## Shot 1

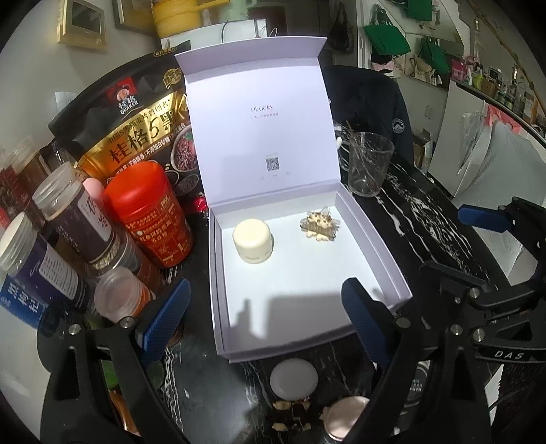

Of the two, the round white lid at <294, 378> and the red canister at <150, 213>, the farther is the red canister.
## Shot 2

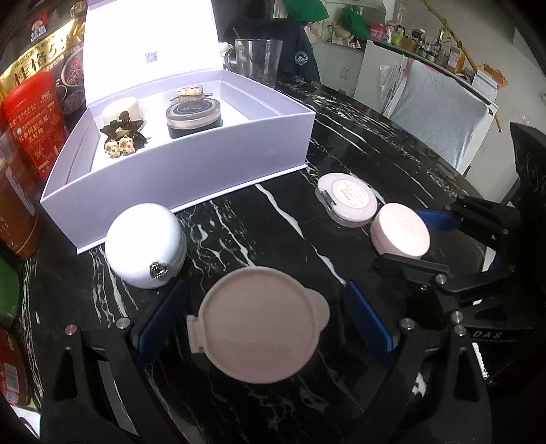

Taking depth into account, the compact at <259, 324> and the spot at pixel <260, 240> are 64 mm apart.
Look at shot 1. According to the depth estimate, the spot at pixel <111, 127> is 225 mm from the camera.
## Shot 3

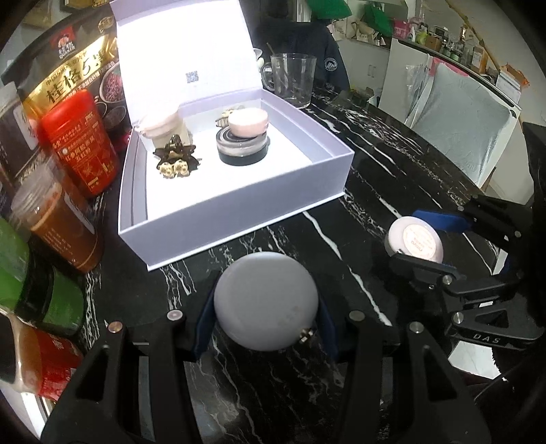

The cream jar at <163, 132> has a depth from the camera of 225 mm.
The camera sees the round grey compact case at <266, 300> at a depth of 85 mm.
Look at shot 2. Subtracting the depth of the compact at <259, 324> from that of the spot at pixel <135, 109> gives 114 mm.
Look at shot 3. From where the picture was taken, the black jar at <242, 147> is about 241 mm away.
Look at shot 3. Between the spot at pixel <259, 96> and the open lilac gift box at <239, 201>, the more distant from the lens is the spot at pixel <259, 96>.
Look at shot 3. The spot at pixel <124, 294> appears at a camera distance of 158 mm.
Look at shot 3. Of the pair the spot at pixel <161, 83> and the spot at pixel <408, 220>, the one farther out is the spot at pixel <161, 83>.
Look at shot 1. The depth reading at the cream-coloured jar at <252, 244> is 277 mm.
